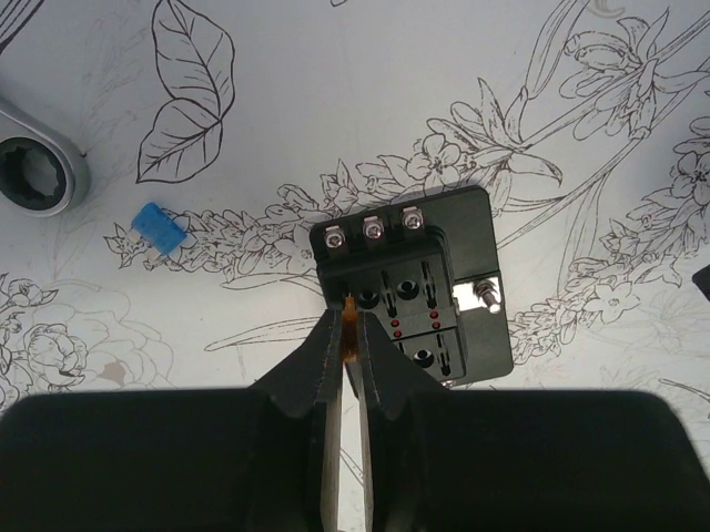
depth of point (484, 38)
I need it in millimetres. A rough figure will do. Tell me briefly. 150 mm.
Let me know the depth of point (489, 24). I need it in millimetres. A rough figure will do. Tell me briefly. Approximately 149 mm.
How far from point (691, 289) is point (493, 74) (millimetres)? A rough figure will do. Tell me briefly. I'd say 125 mm.
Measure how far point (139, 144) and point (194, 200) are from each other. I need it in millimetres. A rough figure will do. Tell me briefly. Looks like 28 mm.
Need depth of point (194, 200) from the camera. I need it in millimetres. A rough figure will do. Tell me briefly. Estimated at 170 mm.
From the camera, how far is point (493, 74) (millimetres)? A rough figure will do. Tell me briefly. Somewhere near 154 mm.
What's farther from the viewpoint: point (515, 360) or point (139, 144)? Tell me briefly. Point (515, 360), it's more distant.
